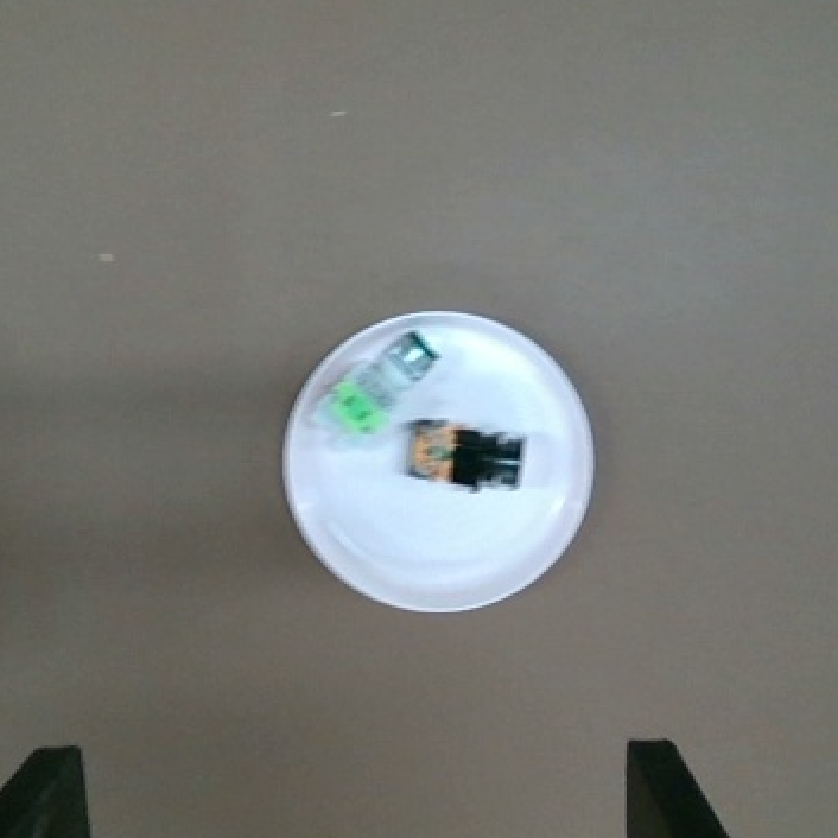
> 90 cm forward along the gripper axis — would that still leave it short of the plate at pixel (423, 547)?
nope
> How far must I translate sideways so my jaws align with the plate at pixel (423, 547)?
right by 1.9 cm
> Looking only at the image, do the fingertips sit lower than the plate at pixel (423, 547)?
yep
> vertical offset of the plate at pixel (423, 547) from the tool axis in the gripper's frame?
down by 6.3 cm
